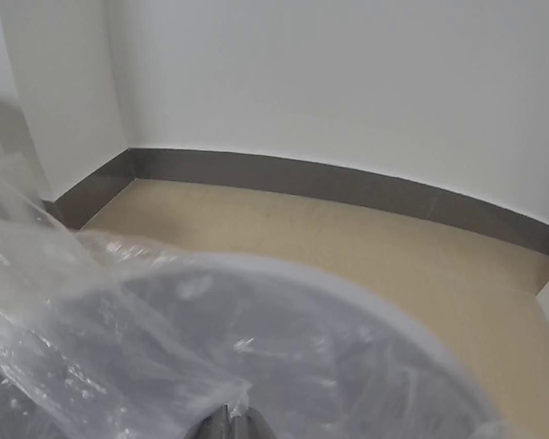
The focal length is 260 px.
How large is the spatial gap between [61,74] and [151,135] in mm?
270

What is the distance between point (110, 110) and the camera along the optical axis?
0.564 metres

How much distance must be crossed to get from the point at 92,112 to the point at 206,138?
27.4 cm

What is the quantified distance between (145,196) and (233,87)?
1.106 ft

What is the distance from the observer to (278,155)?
636 mm

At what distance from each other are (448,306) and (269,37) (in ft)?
1.984

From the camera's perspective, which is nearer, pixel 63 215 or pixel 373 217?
pixel 63 215

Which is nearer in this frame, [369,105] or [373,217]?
[369,105]

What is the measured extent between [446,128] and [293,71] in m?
0.345

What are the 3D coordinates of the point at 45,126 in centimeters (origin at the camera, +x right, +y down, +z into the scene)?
(-41.1, -19.7, 37.9)

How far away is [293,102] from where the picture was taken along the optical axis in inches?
22.34

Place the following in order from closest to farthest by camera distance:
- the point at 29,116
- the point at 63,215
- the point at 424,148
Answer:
1. the point at 29,116
2. the point at 63,215
3. the point at 424,148

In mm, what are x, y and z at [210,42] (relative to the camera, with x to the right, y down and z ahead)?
(-120, -378, 511)

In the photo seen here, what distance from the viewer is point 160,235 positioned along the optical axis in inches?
19.93

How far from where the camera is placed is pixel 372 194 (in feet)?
2.130

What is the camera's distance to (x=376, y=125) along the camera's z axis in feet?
1.866

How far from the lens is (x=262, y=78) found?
54.6 cm

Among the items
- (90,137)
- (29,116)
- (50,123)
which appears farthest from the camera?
(90,137)

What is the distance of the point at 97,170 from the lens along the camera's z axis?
54.7cm

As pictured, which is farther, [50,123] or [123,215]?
[123,215]

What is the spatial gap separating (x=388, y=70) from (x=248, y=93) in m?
0.290

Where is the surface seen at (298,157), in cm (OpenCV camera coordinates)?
(5.8, -14.4, 63.4)

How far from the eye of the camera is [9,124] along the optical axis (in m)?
0.334
